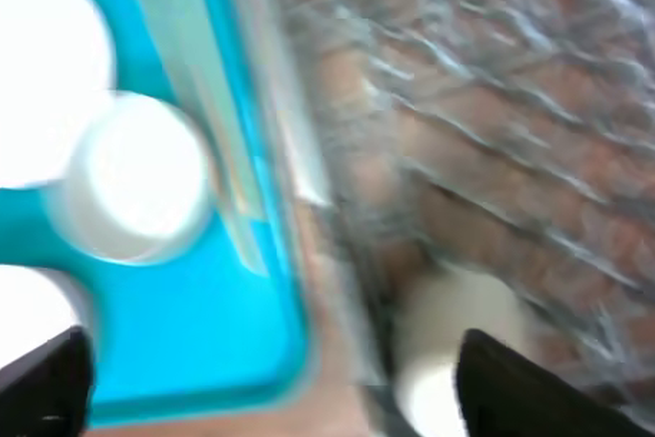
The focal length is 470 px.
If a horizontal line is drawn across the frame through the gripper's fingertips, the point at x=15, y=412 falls below it.
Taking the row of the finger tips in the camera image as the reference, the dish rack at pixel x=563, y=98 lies above it.
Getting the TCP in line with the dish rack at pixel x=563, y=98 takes 17.6 centimeters right and 0.2 centimeters up.
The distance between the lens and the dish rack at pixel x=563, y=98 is 28.1 centimeters.
